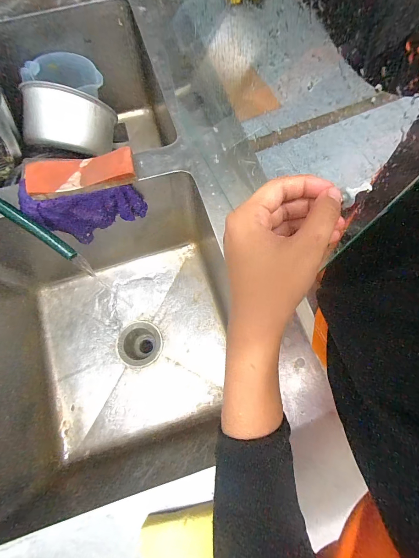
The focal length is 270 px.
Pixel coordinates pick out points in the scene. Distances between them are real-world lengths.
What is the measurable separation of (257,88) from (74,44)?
0.46 m

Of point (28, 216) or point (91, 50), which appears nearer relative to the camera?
point (28, 216)

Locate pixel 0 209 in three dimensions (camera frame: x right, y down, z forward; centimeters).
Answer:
(-32.7, -10.9, 42.3)

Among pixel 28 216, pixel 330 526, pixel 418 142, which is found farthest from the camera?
pixel 28 216

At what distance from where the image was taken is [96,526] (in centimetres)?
32.4

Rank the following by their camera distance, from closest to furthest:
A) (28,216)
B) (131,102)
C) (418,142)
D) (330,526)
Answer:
(418,142), (330,526), (28,216), (131,102)

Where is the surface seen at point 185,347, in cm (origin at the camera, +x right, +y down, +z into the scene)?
(-6.0, 17.1, 67.0)

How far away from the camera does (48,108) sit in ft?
1.97

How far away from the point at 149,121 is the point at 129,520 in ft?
3.05

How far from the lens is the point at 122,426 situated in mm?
614

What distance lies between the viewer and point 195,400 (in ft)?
2.06

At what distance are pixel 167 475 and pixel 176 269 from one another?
458 millimetres

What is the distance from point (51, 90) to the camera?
0.59m

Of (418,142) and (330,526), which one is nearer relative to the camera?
(418,142)

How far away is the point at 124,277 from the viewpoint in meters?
0.70

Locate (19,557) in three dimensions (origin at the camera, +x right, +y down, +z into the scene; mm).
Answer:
(-221, 324, 315)

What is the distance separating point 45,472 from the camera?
49.4 centimetres

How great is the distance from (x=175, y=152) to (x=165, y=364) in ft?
1.54

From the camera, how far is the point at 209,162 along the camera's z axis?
18.56 inches

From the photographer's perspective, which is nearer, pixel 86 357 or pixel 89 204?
pixel 89 204

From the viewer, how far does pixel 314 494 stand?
0.34 meters

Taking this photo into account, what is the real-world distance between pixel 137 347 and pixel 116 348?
8.1cm

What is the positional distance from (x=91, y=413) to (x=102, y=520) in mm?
318
